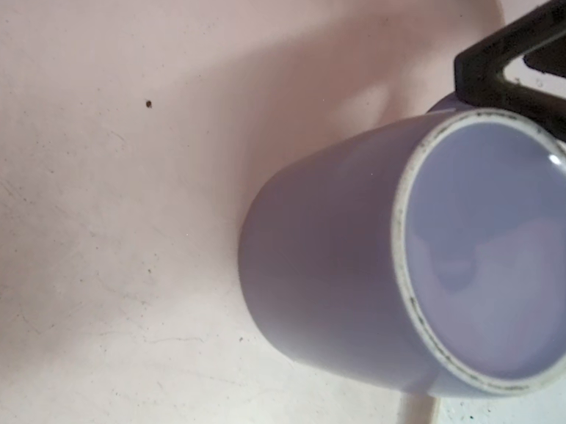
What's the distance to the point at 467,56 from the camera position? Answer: Its depth is about 18.2 cm.
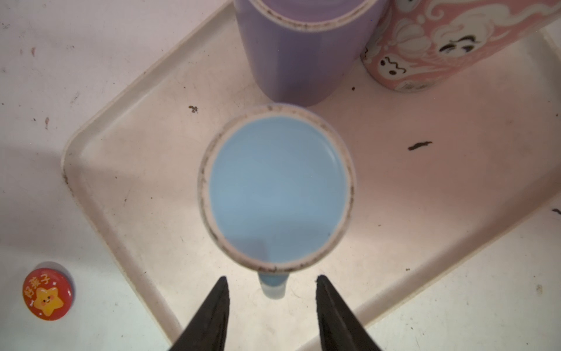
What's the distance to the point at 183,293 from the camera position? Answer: Its depth is about 18.1 cm.
